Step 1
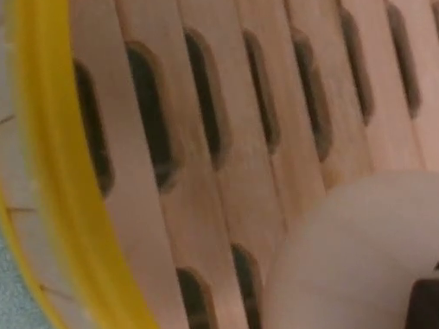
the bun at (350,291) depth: 125 mm
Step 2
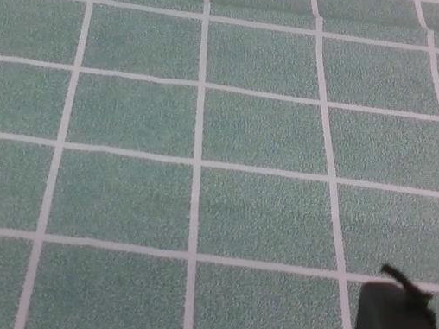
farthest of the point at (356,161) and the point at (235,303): the point at (356,161)
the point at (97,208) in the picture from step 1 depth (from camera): 133 mm
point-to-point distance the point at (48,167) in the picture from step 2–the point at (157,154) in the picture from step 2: 39 mm
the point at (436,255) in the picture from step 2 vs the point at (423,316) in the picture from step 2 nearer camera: the point at (423,316) in the picture from step 2
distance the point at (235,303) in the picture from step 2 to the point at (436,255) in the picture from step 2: 74 mm
